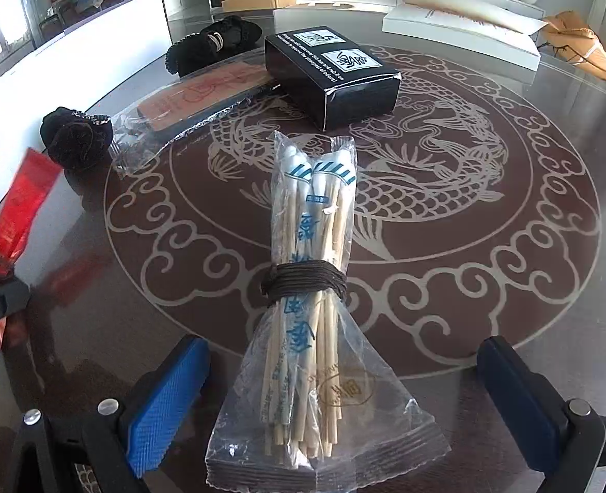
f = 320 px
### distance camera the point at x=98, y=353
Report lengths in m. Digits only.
0.12

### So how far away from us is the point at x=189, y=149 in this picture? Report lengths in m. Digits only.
0.20

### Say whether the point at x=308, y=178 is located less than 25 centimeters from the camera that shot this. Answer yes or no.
Yes.

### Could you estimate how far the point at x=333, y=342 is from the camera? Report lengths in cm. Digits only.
9

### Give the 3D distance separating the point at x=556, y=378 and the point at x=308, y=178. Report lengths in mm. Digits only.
130

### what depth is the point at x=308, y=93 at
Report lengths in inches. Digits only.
7

